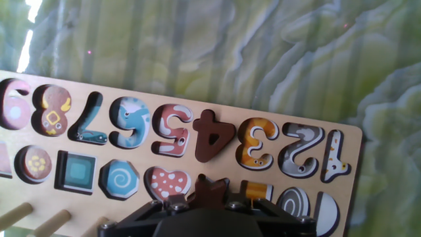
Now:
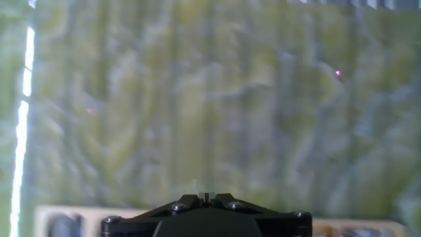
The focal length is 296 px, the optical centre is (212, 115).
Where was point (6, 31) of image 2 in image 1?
out of view
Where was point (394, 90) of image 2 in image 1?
out of view
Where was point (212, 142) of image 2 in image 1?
out of view
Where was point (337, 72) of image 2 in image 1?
out of view
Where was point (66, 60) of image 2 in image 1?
out of view
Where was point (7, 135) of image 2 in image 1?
out of view
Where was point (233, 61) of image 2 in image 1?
out of view
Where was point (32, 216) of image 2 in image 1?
out of view
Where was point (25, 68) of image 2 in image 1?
out of view
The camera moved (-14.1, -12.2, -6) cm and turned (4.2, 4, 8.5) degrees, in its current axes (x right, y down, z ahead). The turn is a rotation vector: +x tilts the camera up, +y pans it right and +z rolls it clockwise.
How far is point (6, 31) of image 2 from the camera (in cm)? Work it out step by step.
Same point in image 1: out of view, so can't triangulate
Estimated depth ~ 32.9 cm
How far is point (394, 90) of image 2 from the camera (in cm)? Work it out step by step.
Same point in image 1: out of view, so can't triangulate
Estimated depth ~ 33.5 cm
